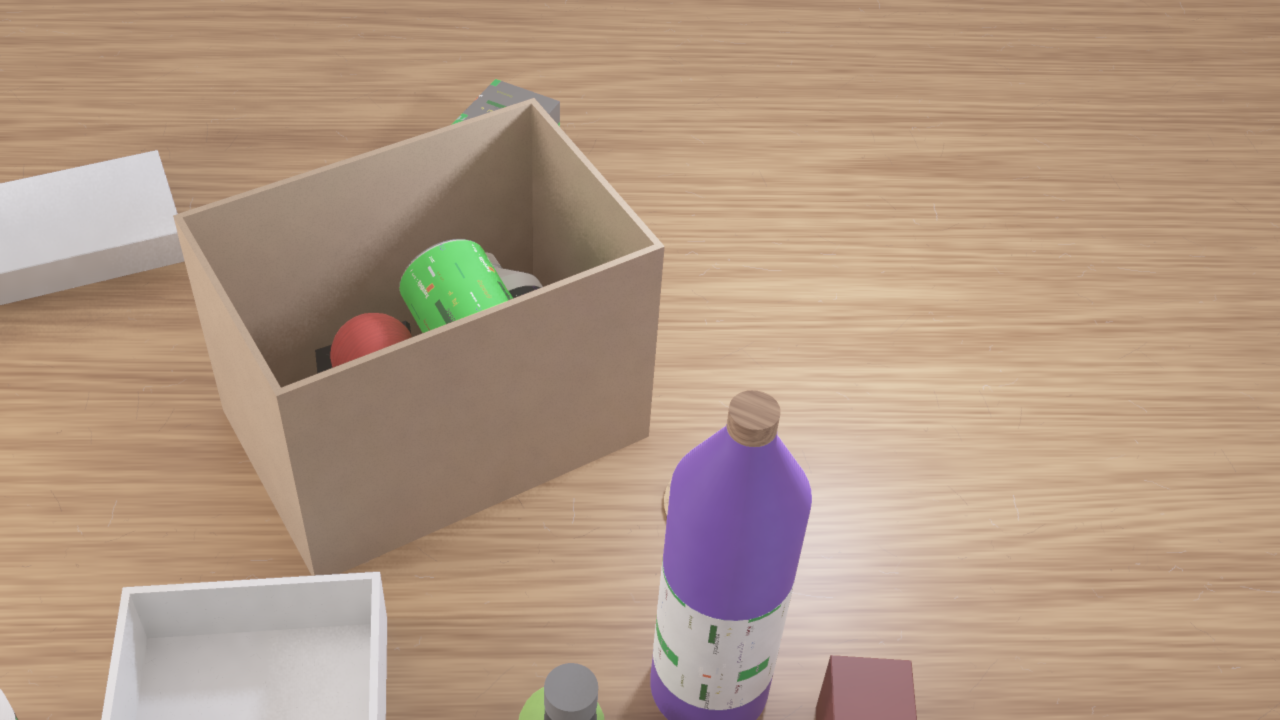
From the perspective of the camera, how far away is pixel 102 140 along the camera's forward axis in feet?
4.713

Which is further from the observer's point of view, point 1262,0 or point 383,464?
point 1262,0

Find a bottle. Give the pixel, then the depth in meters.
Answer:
(728, 567), 0.869 meters

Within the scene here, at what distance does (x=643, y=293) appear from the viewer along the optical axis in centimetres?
107.3

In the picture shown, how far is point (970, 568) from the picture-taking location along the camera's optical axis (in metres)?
1.136

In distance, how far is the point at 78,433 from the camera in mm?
1184

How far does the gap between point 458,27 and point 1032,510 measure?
2.739ft

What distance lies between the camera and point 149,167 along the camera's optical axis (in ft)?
4.450

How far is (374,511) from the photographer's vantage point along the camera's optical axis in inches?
42.31

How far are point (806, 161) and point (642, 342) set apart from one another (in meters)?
0.435

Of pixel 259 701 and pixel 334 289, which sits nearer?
pixel 259 701

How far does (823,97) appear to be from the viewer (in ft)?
5.058

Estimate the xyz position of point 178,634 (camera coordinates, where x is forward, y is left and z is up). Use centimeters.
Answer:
(105.5, 34.1, -20.3)

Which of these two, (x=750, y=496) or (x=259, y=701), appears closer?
(x=750, y=496)

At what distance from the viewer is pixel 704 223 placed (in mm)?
1396

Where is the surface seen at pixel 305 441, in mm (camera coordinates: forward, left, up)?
(980, 229, -56)

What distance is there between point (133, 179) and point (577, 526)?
22.02 inches

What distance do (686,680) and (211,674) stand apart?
0.348m
